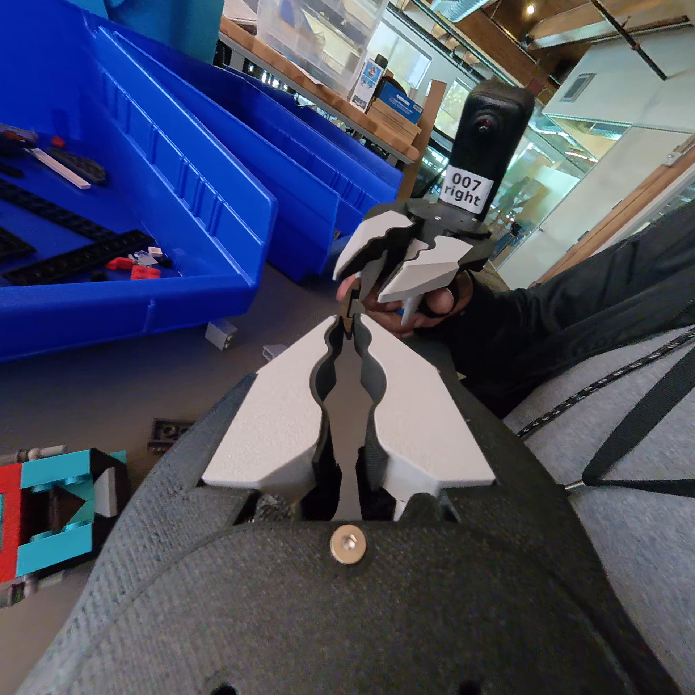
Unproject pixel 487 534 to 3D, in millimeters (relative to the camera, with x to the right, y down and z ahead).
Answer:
(26, 35, 55)

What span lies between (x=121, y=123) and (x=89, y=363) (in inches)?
8.56

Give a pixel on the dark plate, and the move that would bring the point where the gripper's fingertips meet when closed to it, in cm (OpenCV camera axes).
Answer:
[167, 432], offset (-9.4, 6.1, 0.0)

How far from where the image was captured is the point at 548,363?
0.330 meters

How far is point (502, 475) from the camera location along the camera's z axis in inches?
2.57

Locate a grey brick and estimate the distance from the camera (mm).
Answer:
(222, 335), 202 mm

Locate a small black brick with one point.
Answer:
(350, 310)

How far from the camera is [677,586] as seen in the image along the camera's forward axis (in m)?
0.167

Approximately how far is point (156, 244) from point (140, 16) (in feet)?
0.891

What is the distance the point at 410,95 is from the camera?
206.7cm

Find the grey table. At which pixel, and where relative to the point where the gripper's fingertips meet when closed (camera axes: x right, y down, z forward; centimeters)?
(113,395), offset (-12.5, 4.1, 0.3)

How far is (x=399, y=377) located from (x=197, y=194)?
0.655 ft

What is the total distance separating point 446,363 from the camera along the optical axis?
372mm

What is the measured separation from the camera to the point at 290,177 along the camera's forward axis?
10.07 inches

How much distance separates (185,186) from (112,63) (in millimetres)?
135

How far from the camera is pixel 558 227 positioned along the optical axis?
404.3cm

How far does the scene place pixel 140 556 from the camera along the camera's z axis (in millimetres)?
52

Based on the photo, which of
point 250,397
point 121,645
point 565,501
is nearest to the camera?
point 121,645

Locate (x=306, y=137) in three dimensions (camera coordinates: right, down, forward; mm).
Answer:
(-60, -304, 421)

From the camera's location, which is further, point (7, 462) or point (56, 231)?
point (56, 231)

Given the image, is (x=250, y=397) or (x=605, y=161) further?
(x=605, y=161)
